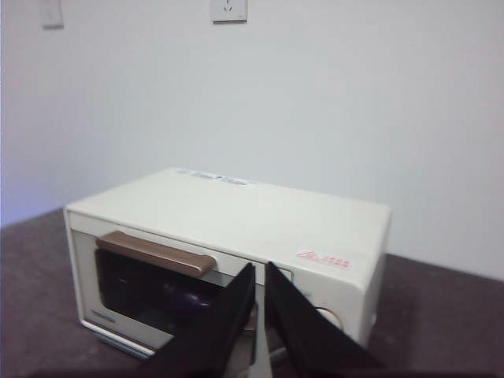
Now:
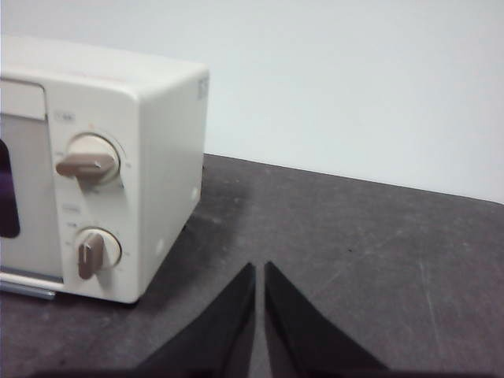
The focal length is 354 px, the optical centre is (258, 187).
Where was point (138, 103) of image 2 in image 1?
[363, 292]
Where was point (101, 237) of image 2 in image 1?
out of view
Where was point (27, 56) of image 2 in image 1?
[266, 226]
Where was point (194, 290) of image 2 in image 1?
out of view
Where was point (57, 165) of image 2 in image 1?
hidden
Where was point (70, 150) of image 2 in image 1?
hidden
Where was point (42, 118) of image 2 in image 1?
hidden
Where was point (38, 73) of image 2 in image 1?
[288, 261]
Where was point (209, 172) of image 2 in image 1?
hidden
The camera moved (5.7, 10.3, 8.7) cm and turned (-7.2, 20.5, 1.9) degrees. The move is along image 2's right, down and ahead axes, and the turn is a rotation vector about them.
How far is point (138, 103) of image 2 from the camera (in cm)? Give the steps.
In image 1: (363, 292)
Lens distortion: small
Without the rotation = (363, 292) rotated by (7.2, -20.5, -1.9) degrees = (235, 240)
Shift in y = 240 − 103 = 137 px
Pixels from centre = 240 − 187 = 53 px
Depth = (focal length × move down − pixels from centre × move ahead) / shift = (354 × 10.3 − 53 × 8.7) / 137 = (3646.2 − 461.1) / 137 = 3185.1 / 137 = 23.2 cm
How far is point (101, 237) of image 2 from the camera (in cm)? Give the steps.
In image 1: out of view, so can't triangulate
Depth by eye ≈ 27.0 cm
